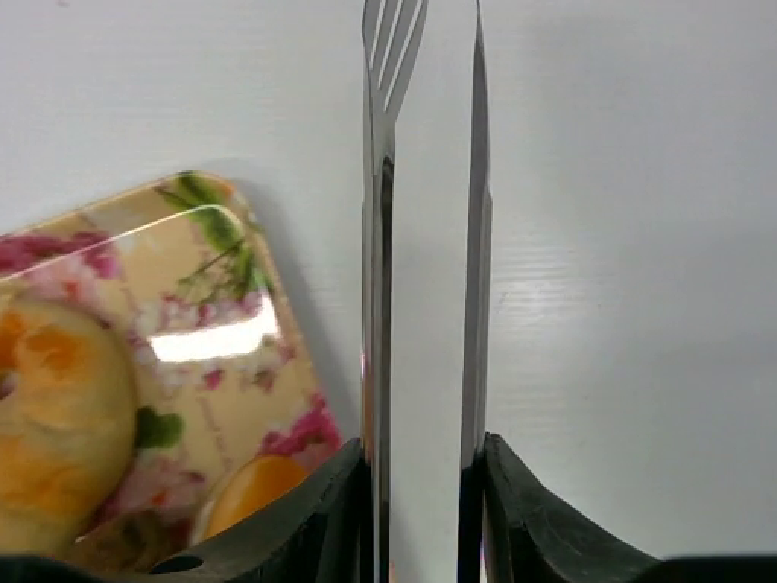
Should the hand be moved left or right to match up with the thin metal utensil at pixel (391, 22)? Left, that's it.
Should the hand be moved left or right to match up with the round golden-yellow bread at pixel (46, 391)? Left, that's it.
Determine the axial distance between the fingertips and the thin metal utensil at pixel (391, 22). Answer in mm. Close to 182 millimetres.
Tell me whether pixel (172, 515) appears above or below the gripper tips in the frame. In the frame, pixel (172, 515) is below the gripper tips.
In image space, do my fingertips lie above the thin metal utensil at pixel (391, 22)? No.
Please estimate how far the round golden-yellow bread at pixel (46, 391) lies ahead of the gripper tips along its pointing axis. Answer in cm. Roughly 6 centimetres.
